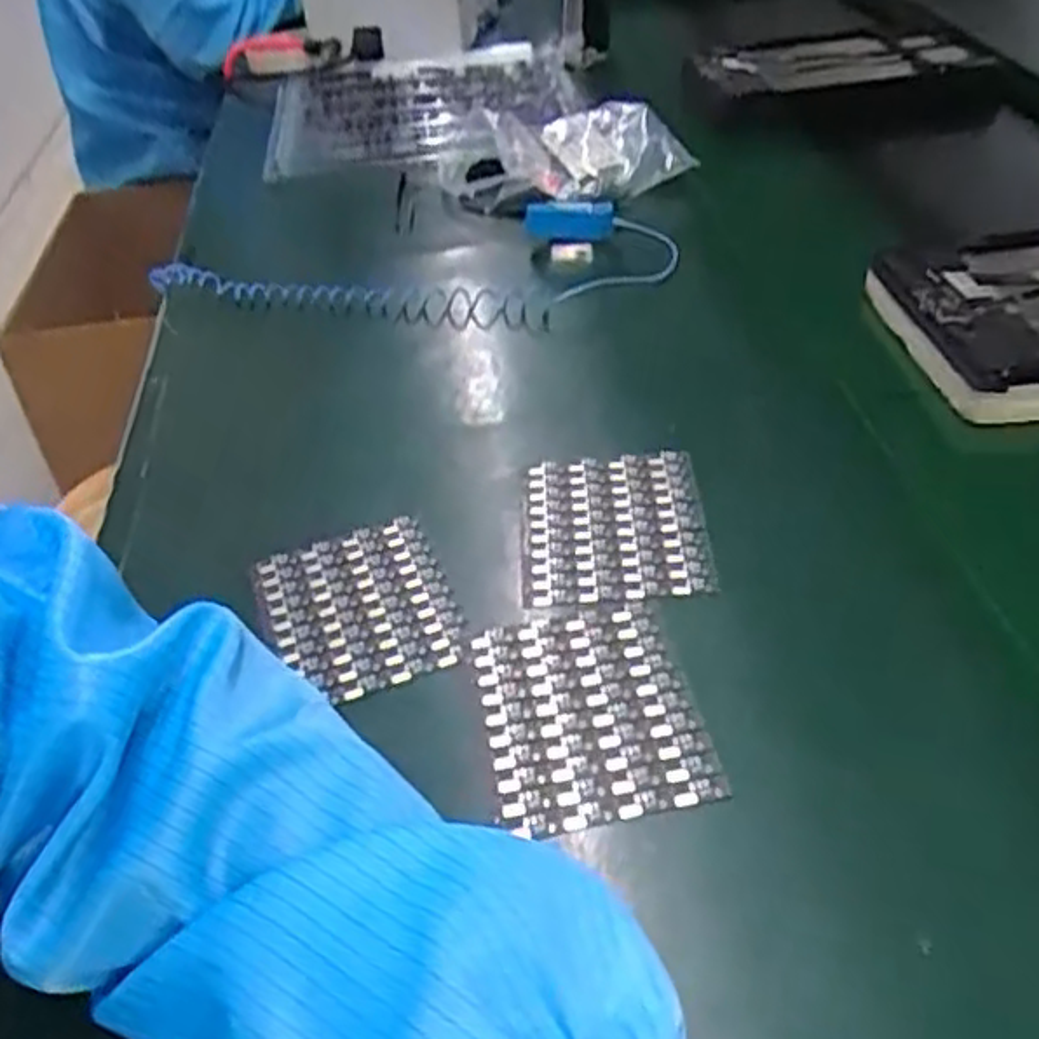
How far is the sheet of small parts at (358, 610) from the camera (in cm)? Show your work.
Edges: (267, 640), (445, 578)
Physical size ≈ 8.3 cm
Apparent size = √((445 - 267)² + (640 - 578)²) = 188 px
Focal length ≈ 1000 px
Depth = focal length · physical size / apparent size = 1000 · 8.3 / 188 = 44.1 cm
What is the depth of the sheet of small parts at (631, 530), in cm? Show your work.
Edges: (521, 531), (708, 531)
Physical size ≈ 8.6 cm
Apparent size = 708 - 521 = 187 px
Depth = focal length · physical size / apparent size = 1000 · 8.6 / 187 = 46.0 cm
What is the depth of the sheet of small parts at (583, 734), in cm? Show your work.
Edges: (497, 814), (721, 765)
Physical size ≈ 8.7 cm
Apparent size = √((721 - 497)² + (814 - 765)²) = 229 px
Depth = focal length · physical size / apparent size = 1000 · 8.7 / 229 = 38.0 cm
